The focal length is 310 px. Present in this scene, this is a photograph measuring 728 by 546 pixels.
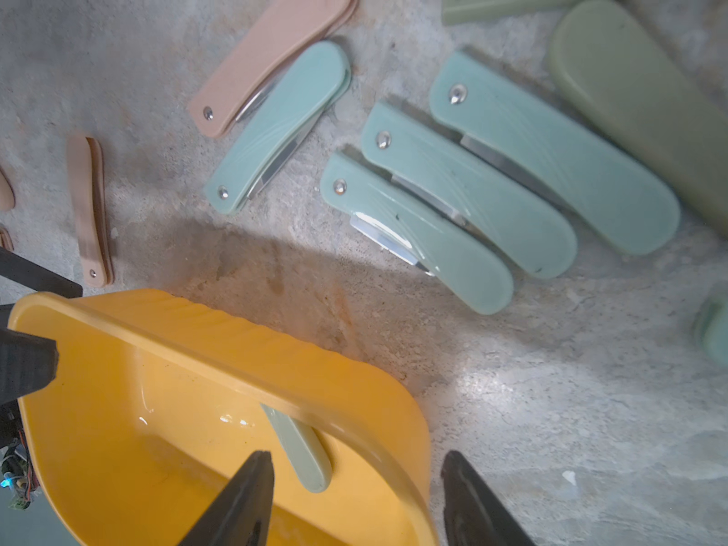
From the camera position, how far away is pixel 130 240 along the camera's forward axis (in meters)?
0.217

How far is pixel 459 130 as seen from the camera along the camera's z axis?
0.409ft

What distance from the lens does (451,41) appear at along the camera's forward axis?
0.412 ft

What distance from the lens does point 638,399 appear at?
0.414 feet

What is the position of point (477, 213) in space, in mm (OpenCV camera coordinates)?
(45, -22, 126)

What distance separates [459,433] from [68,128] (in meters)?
0.318

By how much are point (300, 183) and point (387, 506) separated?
0.585 ft

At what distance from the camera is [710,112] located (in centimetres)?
10.0

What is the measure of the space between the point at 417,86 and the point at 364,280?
0.084 metres

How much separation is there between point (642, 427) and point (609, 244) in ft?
0.244

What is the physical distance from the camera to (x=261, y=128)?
0.153m

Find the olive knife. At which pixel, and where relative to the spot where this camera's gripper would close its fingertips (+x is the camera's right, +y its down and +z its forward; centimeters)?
[302,449], offset (-3.4, 4.2, 8.2)

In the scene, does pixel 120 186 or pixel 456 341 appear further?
pixel 120 186

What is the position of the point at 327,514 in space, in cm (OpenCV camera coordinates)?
(-2.4, 14.7, 19.3)

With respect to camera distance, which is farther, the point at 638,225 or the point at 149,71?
the point at 149,71

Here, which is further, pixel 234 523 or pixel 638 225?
pixel 638 225

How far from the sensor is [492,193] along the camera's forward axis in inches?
4.83

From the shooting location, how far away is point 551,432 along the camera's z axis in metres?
0.140
